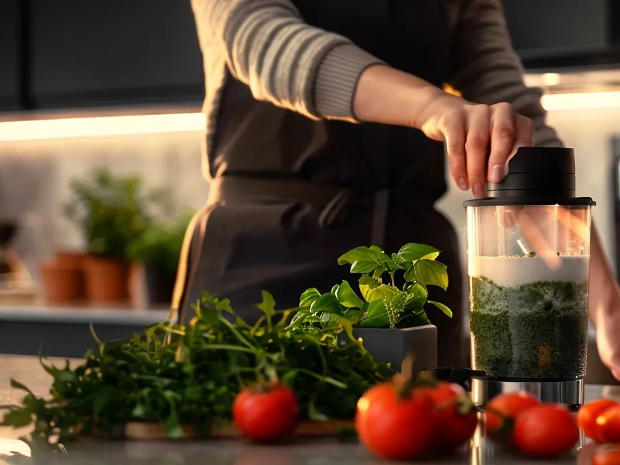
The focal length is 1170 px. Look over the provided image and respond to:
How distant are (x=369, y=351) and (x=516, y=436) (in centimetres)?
23

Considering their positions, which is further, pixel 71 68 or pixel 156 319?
pixel 71 68

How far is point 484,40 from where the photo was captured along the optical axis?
5.33ft

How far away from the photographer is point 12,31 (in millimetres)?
3522

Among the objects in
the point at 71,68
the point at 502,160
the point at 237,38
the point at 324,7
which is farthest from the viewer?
the point at 71,68

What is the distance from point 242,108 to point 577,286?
2.51 ft

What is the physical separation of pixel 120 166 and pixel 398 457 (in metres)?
3.08

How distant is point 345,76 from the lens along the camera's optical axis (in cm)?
114

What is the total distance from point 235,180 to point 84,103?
1.90 m

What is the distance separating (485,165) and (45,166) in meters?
3.13

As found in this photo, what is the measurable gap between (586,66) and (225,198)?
1217 mm

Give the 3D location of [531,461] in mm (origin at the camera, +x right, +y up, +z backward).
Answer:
(146, -152, -763)

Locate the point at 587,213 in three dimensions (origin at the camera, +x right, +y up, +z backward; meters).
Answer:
(0.24, 0.02, -0.98)

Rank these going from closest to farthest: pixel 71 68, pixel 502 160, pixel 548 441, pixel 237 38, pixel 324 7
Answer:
pixel 548 441, pixel 502 160, pixel 237 38, pixel 324 7, pixel 71 68

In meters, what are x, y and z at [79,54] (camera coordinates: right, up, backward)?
(-0.65, 0.51, -3.40)

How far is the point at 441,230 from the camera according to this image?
1.64m

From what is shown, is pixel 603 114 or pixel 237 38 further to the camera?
pixel 603 114

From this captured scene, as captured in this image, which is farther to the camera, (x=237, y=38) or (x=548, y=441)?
(x=237, y=38)

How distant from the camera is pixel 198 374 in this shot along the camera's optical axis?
0.88 meters

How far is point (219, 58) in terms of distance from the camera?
1.55m

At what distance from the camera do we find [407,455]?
2.48 feet

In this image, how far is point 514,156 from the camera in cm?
93

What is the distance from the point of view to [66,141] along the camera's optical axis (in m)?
3.86
